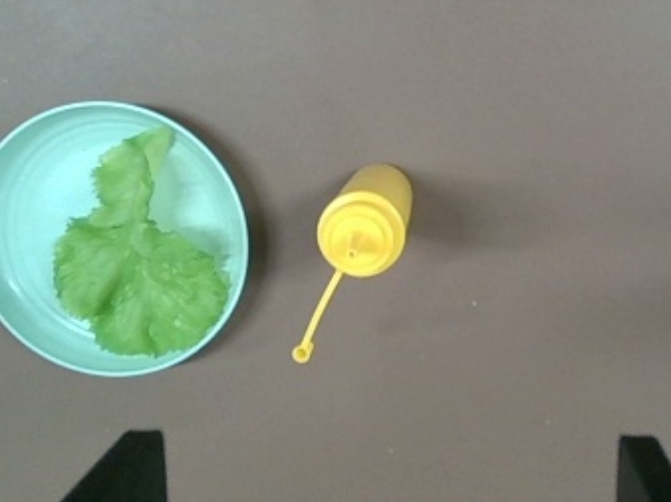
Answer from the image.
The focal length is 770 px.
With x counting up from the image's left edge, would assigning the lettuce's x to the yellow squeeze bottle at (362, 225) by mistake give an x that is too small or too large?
too small
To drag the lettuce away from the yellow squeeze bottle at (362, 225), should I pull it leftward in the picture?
yes
